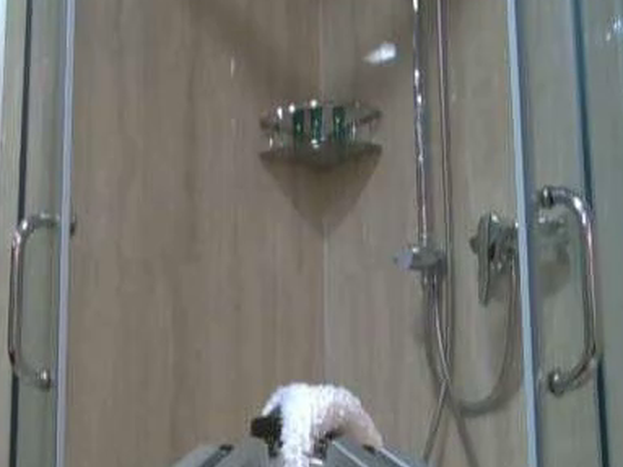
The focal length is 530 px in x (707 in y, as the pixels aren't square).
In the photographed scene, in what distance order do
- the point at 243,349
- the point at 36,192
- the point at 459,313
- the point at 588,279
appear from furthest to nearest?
the point at 243,349 → the point at 459,313 → the point at 36,192 → the point at 588,279

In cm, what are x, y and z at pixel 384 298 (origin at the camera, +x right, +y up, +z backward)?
(17.1, -11.8, -127.9)

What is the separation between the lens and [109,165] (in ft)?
3.577

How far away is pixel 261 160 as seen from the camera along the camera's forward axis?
1356 mm

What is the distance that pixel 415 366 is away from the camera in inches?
46.42

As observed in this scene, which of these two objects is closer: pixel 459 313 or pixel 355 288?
pixel 459 313

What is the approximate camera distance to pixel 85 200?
997mm

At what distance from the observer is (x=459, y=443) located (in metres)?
1.074

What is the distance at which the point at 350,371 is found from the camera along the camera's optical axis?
132.3 cm

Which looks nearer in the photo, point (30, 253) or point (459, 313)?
point (30, 253)

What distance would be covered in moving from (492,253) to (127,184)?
751 millimetres

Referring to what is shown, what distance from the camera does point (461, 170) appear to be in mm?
1157

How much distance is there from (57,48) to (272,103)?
31.20 inches

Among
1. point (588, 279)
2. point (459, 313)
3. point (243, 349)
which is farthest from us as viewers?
point (243, 349)

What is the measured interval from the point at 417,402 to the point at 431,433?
6.0 centimetres

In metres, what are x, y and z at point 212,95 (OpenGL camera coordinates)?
(-0.244, 0.252, -1.278)

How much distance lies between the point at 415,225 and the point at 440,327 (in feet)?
0.638

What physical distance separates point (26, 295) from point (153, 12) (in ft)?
2.423

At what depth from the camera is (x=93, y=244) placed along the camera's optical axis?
104.7cm

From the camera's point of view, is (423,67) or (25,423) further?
(423,67)

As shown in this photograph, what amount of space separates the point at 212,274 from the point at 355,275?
368mm

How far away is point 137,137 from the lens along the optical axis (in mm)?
1137

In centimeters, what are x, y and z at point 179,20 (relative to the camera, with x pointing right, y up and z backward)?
(-31.3, 37.6, -123.2)
